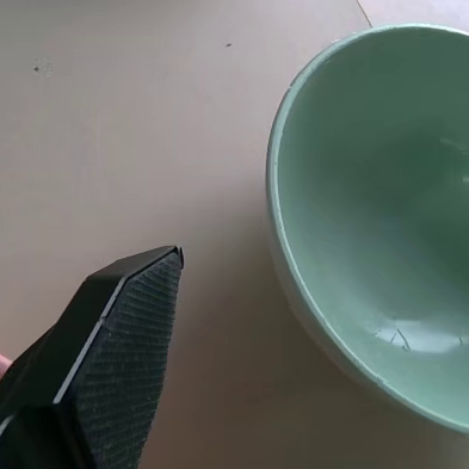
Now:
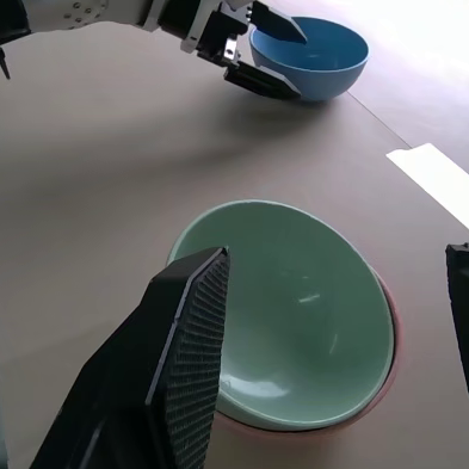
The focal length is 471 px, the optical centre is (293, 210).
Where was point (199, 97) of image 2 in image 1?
out of view
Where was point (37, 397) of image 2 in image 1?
out of view
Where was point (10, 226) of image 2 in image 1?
out of view
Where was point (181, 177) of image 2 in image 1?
out of view
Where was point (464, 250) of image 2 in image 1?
on the gripper
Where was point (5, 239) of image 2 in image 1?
out of view
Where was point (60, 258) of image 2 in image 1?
out of view
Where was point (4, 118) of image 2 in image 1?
out of view
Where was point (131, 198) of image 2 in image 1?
out of view
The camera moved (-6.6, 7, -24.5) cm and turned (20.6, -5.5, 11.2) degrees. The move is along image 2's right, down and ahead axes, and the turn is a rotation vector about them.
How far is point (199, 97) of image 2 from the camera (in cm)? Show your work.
Match in image 1: out of view, so can't triangulate
Estimated depth ≈ 49.6 cm
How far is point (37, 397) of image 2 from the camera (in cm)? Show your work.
Match in image 1: out of view, so can't triangulate
Estimated depth ≈ 26.7 cm
